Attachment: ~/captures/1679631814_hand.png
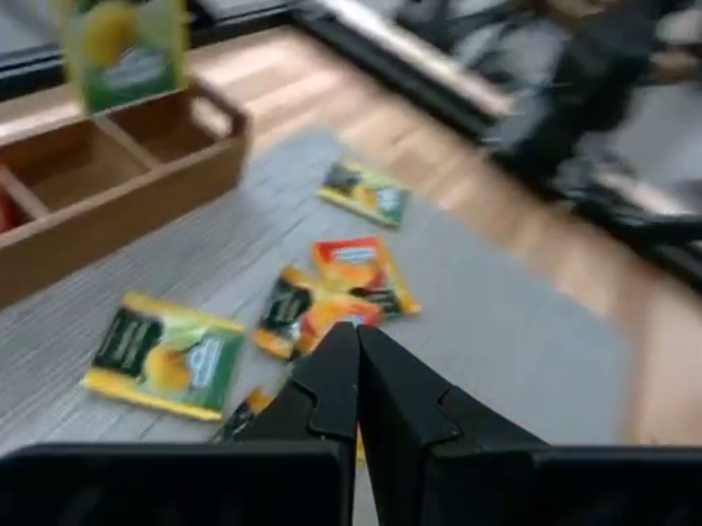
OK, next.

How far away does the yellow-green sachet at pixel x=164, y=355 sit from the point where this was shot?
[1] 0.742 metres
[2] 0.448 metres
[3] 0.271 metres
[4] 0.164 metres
3
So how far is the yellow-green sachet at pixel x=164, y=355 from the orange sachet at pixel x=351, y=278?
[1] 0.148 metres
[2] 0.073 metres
1
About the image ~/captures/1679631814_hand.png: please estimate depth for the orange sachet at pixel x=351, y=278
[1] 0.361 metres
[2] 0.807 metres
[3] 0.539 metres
1
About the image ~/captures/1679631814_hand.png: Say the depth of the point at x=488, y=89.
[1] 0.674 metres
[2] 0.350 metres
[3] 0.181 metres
1
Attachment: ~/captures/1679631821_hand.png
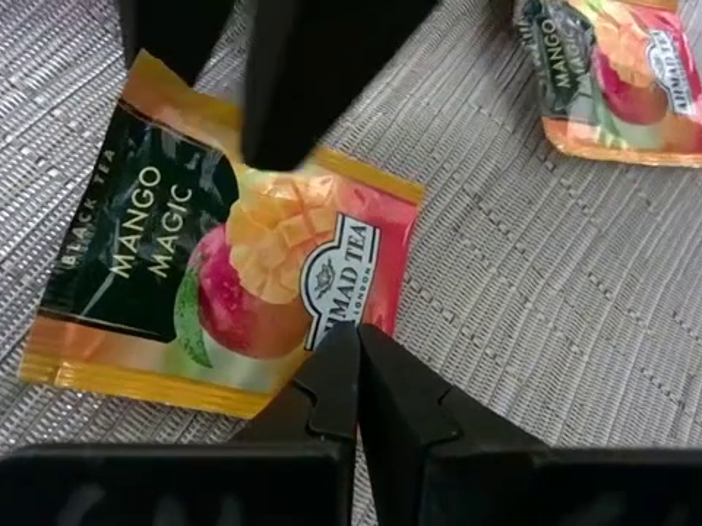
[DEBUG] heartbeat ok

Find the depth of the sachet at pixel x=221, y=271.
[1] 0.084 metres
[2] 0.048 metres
1
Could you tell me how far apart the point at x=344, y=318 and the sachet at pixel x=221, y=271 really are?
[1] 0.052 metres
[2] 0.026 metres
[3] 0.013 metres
2
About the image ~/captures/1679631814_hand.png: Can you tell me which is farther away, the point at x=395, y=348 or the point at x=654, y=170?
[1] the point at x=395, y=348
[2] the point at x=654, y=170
2
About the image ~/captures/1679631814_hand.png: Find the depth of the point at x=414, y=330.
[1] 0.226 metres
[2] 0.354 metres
2
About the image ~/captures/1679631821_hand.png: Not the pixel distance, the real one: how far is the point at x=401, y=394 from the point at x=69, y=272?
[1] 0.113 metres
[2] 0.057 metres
2
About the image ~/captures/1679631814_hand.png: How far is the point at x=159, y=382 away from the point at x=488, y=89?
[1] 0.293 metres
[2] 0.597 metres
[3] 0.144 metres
2
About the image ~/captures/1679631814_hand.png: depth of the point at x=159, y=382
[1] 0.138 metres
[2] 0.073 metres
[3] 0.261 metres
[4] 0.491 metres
3
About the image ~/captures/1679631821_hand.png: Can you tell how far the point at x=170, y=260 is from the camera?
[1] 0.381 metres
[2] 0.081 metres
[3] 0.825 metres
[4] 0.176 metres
2
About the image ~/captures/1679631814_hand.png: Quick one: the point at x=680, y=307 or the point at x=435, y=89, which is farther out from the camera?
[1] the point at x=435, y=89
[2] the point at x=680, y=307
1
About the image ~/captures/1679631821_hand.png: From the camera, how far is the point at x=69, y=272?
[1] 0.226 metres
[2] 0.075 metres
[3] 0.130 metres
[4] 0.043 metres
2
